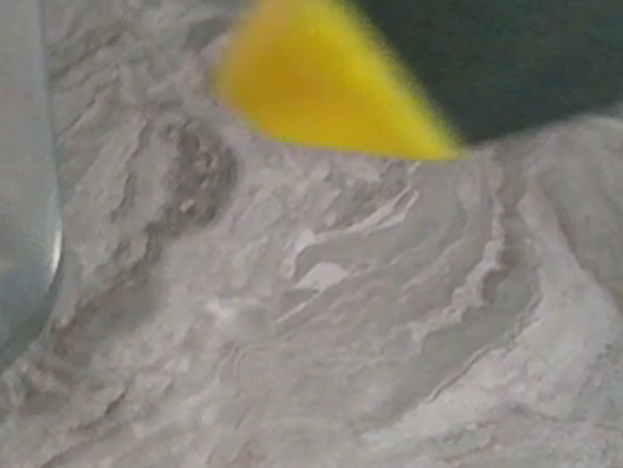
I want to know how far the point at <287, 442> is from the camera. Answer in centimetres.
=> ~47 cm
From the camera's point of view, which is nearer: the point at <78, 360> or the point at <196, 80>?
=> the point at <78, 360>
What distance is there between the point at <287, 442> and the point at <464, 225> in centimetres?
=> ~20 cm
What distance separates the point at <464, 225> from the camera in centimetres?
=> ~59 cm
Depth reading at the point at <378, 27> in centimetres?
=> ~12 cm
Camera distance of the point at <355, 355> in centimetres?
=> ~51 cm
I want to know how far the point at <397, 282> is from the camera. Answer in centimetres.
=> ~55 cm
